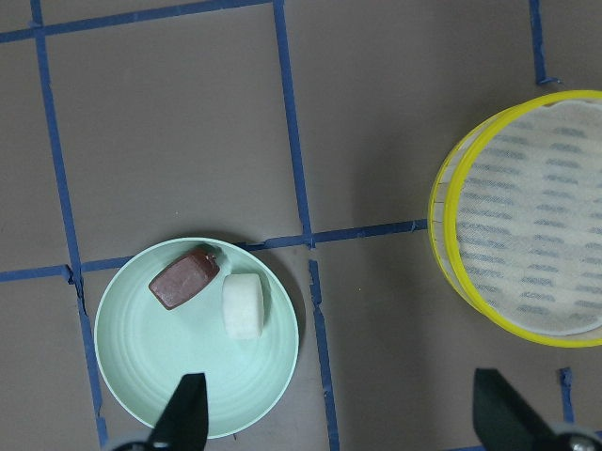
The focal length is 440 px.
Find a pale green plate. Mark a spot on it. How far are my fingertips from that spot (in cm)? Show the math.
Where the fingertips would meet: pixel (337, 383), depth ~ 16.0 cm
Pale green plate: pixel (149, 345), depth ~ 45.1 cm
Ahead = object depth - fingertip depth = 45.1 - 16.0 = 29.1 cm
Right of the fingertips ~ -17.2 cm
Down from the fingertips ~ 6.5 cm
Straight-line distance = sqrt(ahead**2 + right**2 + down**2) = sqrt(29.1**2 + (-17.2)**2 + 6.5**2) = 34.4 cm
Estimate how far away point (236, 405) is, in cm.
44.6
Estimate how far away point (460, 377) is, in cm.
44.8
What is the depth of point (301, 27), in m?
0.431
